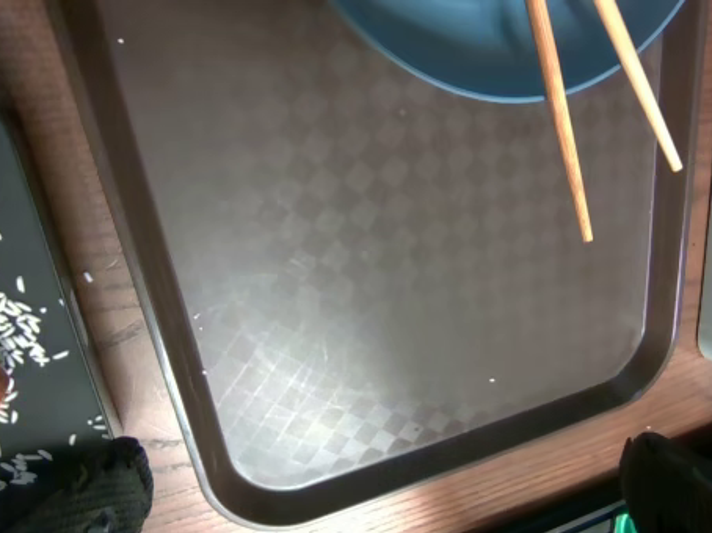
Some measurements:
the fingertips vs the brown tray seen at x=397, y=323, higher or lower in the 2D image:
lower
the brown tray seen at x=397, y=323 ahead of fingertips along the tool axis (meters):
0.164
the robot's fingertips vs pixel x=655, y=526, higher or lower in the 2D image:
higher
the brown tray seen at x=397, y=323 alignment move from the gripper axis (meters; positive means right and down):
(0.009, 0.067)
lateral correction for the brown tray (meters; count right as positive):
0.009
